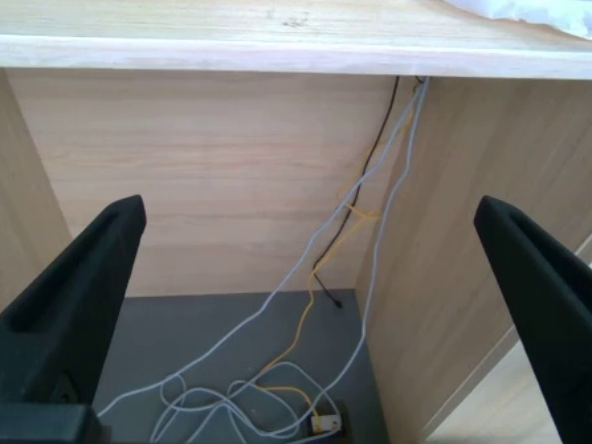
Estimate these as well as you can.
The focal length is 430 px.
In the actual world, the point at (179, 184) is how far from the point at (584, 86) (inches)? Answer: They're about 27.6 in apart.
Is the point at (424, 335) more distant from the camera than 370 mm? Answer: Yes.
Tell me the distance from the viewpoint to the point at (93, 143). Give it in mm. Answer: The point at (93, 143) sits about 799 mm away.
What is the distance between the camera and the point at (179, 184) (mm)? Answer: The point at (179, 184) sits about 897 mm away.
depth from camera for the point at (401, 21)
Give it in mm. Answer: The depth is 285 mm.
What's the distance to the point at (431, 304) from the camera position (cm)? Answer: The point at (431, 304) sits about 80.0 cm away.
